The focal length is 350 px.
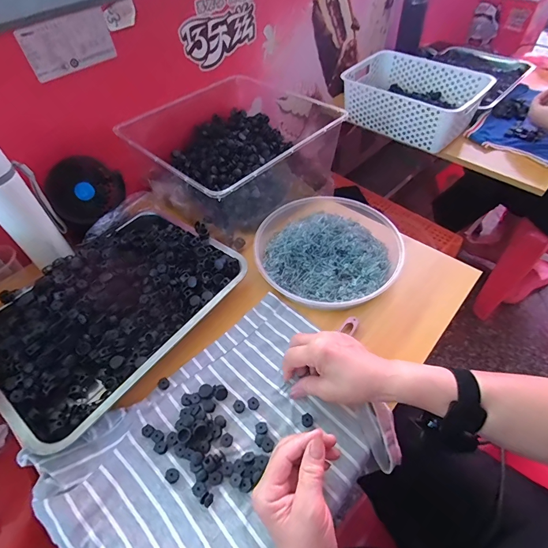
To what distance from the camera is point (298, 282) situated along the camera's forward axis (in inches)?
20.74

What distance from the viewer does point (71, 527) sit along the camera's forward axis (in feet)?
1.16

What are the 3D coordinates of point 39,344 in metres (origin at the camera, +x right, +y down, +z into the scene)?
(-0.301, 0.091, 0.448)

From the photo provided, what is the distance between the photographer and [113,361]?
455 mm

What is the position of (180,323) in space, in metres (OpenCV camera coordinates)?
(-0.132, 0.070, 0.492)

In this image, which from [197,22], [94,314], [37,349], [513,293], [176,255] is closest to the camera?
[37,349]

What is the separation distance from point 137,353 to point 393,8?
1.14 metres

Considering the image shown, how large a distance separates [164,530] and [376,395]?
257mm

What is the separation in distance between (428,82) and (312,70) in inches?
11.77

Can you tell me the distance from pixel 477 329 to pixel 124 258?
40.57 inches

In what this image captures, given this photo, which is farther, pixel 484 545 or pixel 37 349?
pixel 37 349

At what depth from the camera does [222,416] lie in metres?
0.42

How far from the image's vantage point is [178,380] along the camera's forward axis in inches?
17.74

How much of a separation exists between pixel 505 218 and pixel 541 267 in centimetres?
25.6

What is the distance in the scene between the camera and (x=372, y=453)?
1.280ft

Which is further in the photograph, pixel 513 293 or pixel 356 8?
pixel 513 293

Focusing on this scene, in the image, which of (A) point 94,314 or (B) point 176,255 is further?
(B) point 176,255

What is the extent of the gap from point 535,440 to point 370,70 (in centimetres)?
91.4

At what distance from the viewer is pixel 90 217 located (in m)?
0.59

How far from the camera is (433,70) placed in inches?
34.43

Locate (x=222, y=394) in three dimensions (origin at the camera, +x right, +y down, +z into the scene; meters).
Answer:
(-0.063, 0.148, 0.429)

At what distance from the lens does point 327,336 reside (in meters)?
0.40

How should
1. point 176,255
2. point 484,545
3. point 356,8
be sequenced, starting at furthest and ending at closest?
point 356,8, point 176,255, point 484,545
